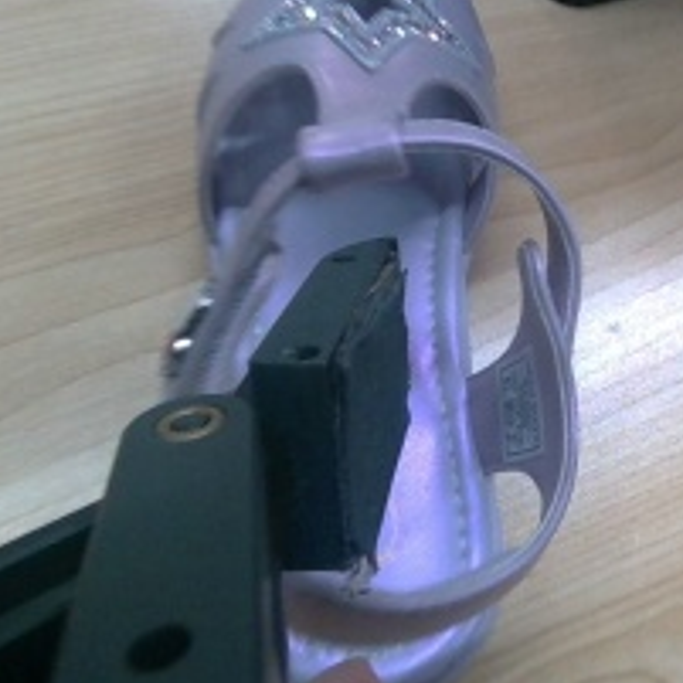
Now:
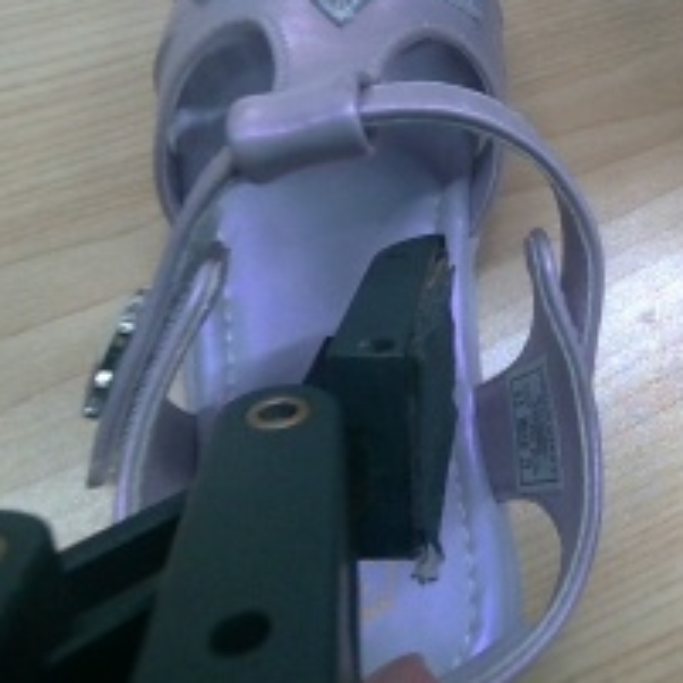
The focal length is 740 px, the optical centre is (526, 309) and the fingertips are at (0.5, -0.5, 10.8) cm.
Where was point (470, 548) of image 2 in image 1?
[462, 511]
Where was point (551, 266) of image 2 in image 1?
[541, 267]
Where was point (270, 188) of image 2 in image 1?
[321, 199]
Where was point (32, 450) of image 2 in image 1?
[78, 424]
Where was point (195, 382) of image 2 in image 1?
[228, 366]
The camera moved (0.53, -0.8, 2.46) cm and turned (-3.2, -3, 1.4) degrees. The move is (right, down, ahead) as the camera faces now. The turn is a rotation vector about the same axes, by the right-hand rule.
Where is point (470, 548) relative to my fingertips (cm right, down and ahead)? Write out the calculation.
In image 1: (462, 511)
Lens distortion: small
Corrected for the turn = (462, 511) rotated by (3.2, 3, -1.4) degrees = (506, 468)
Shift in y = 468 - 548 = -80 px
Pixels from centre = 468 - 309 = 159 px
Depth = (focal length * move down - pixels from centre * move ahead) / shift = (740 * (-0.8) - 159 * 2.46) / (-80) = (-592 - 391.14) / (-80) = -983.14 / (-80) = 12.3 cm
Right of the camera = (x - centre x) * depth / focal length = (470 - 526) * 12.3 / 740 = -0.9 cm
Down from the camera = (y - centre y) * depth / focal length = (548 - 309) * 12.3 / 740 = 4.0 cm
Offset = (right, down, depth) - fingertips = (-0.9, 4.0, 12.3) - (0.5, -0.5, 10.8) = (-1.4, 4.5, 1.5) cm
Would the fingertips close on that exact spot? no
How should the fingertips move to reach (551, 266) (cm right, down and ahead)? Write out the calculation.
In image 1: (541, 267)
Lens distortion: small
Corrected for the turn = (541, 267) rotated by (3.2, 3, -1.4) degrees = (578, 224)
Shift in y = 224 - 266 = -42 px
Pixels from centre = 224 - 309 = -85 px
Depth = (focal length * move down - pixels from centre * move ahead) / shift = (740 * (-0.8) - (-85) * 2.46) / (-42) = (-592 - (-209.1)) / (-42) = -382.9 / (-42) = 9.1 cm
Right of the camera = (x - centre x) * depth / focal length = (551 - 526) * 9.1 / 740 = 0.3 cm
Down from the camera = (y - centre y) * depth / focal length = (266 - 309) * 9.1 / 740 = -0.5 cm
Offset = (right, down, depth) - fingertips = (0.3, -0.5, 9.1) - (0.5, -0.5, 10.8) = (-0.2, 0.0, -1.7) cm
Would the fingertips close on that exact spot? yes
